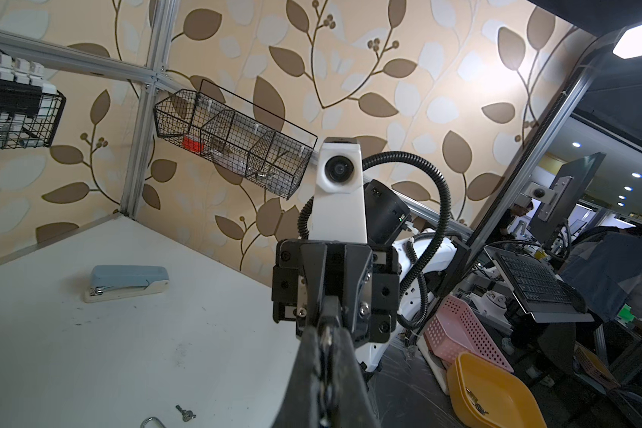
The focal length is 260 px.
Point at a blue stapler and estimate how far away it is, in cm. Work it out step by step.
Position in the image: (116, 281)
Edge pixels: (122, 265), (127, 297)
Size in the image = sqrt((127 - 122)^2 + (297 - 265)^2) = 32 px
Physical size ≈ 6.9 cm
Depth = focal length * physical size / size in the image = 260 * 6.9 / 32 = 56.1 cm
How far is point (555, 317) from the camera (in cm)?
64.6
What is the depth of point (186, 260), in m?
0.75
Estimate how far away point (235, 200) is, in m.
0.82
